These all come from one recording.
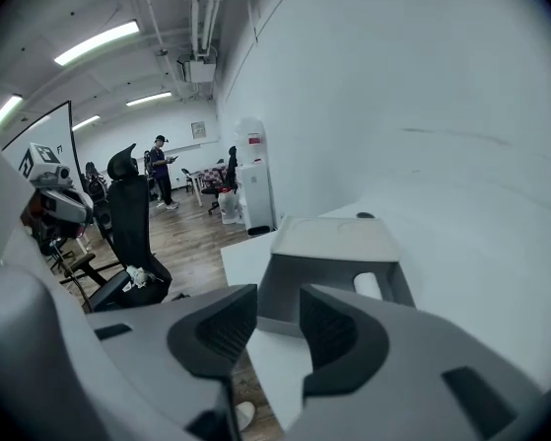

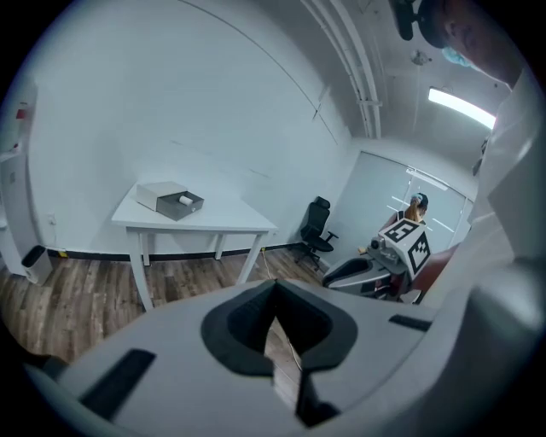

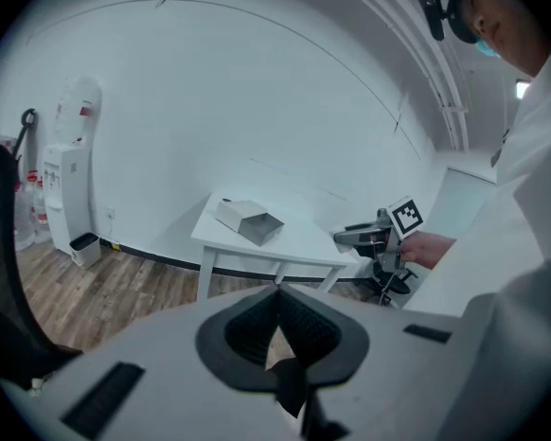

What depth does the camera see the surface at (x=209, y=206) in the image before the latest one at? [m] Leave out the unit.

0.731

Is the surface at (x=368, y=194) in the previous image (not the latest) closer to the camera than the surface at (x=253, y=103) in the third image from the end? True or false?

False

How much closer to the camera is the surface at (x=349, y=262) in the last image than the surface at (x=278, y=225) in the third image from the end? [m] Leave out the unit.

0.817

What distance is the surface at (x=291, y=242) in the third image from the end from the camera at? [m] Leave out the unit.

0.270

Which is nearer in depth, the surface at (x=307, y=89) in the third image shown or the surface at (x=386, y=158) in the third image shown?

surface at (x=307, y=89) in the third image shown

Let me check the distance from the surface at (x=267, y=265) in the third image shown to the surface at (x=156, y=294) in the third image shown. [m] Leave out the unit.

0.944

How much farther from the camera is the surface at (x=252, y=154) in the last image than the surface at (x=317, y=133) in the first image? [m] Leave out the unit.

0.191

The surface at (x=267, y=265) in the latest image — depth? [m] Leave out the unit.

1.332

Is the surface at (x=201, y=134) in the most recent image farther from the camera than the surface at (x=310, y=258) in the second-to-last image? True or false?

False

